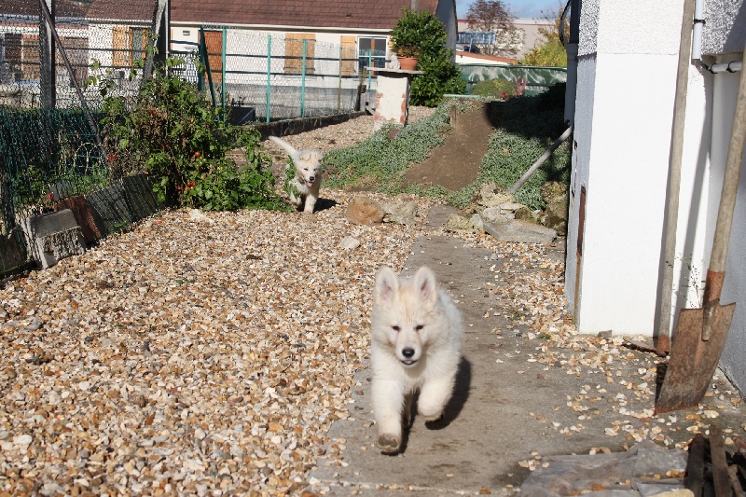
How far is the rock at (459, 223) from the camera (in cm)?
1018.8
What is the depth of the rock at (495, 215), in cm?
1043.0
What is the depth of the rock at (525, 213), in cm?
1046.1
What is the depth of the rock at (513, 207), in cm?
1069.5
